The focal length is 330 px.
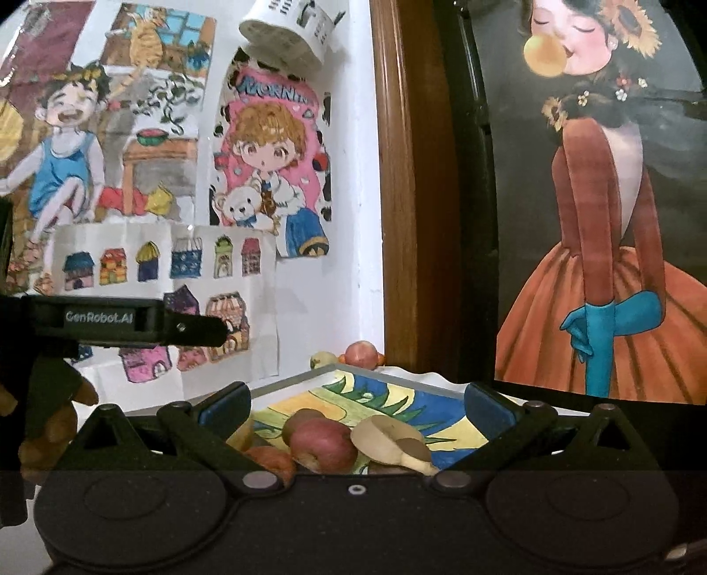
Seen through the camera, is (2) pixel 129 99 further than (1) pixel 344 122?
No

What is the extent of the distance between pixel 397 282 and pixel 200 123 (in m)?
0.468

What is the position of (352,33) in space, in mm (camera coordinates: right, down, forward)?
(-12, -673, 614)

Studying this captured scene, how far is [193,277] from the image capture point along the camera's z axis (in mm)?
445

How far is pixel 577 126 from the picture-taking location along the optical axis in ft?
1.757

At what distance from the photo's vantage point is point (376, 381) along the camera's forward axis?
553 millimetres

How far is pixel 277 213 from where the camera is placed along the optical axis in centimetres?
55.0

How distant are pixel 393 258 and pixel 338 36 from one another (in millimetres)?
558

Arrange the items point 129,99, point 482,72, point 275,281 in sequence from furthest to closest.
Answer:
point 482,72 > point 275,281 > point 129,99

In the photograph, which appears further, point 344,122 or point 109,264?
point 344,122

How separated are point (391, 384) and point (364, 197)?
1.287ft

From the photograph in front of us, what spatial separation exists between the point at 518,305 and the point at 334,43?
0.750 m

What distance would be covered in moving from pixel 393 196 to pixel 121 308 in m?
0.583

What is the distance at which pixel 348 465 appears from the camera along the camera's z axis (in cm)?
29.3

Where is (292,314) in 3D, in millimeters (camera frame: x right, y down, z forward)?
(-118, 17, 595)

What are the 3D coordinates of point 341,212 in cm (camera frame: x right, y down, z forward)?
(-3.3, -19.0, 66.5)

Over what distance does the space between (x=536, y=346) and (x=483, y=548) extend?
0.767 metres

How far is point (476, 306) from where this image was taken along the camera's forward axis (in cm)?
77.6

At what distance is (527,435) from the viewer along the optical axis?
69mm

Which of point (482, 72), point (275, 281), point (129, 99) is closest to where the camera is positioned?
point (129, 99)

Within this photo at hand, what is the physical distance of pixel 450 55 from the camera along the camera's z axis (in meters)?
0.680

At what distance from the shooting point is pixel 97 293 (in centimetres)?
33.5

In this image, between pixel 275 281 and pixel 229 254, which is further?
pixel 275 281
